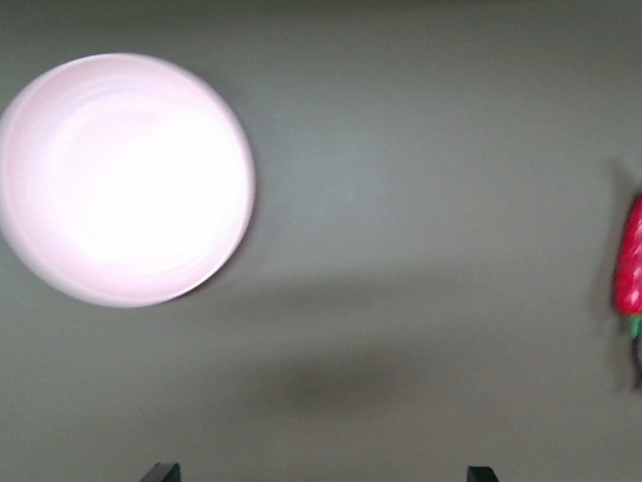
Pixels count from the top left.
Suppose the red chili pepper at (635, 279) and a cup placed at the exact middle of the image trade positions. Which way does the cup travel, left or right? right
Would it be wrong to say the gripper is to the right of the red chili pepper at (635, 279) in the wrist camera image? yes
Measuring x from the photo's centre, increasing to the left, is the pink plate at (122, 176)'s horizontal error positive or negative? positive
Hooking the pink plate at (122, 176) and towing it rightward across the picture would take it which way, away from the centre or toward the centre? toward the centre
